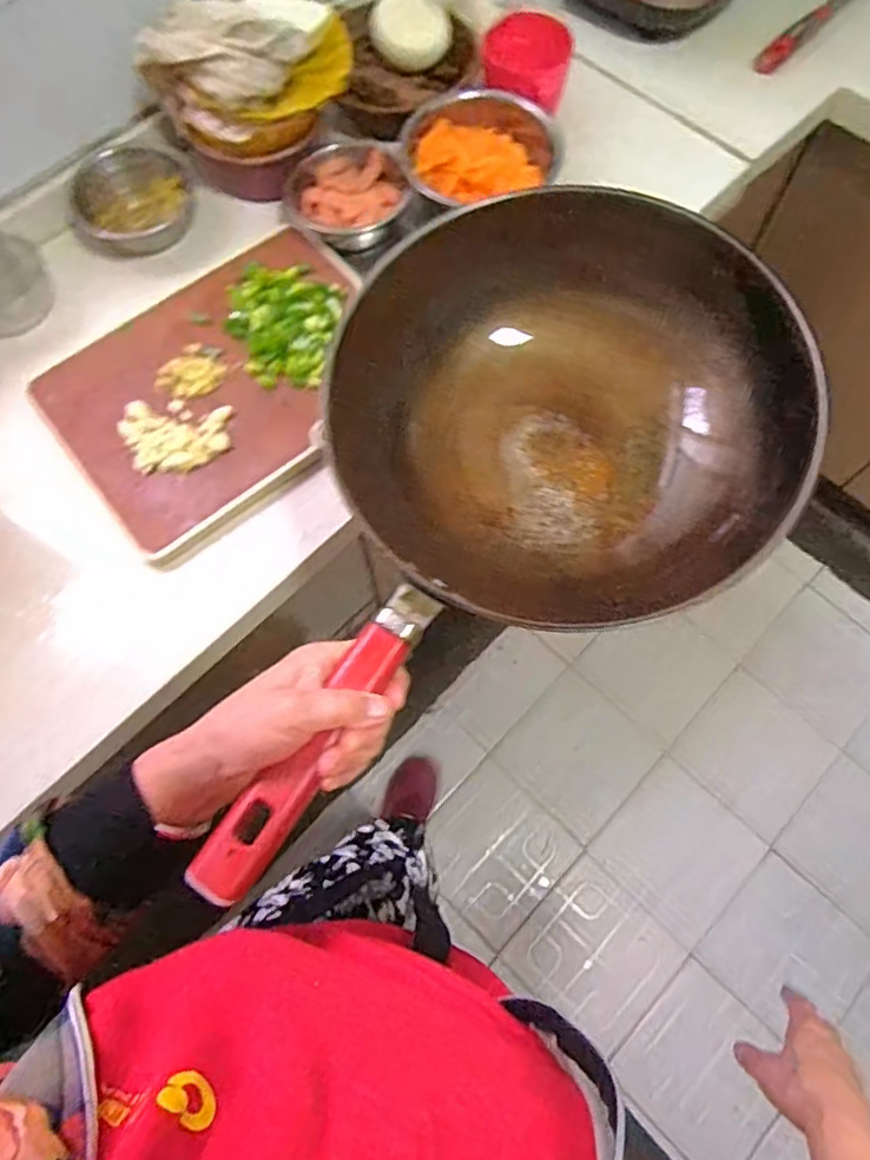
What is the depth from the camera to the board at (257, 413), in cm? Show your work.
Opposite edges: (84, 473), (351, 286)
True size across the view: about 36.1 cm
Size in pixels = sqrt((351 - 84)^2 + (473 - 286)^2) = 326 px
Focal length: about 700 px
Depth = focal length * true size / size in pixels = 700 * 36.1 / 326 = 77.5 cm
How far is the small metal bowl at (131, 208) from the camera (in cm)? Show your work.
Opposite edges: (68, 200), (195, 200)
True size across the view: about 15.6 cm
Size in pixels = 195 - 68 = 127 px
Depth = focal length * true size / size in pixels = 700 * 15.6 / 127 = 86.0 cm
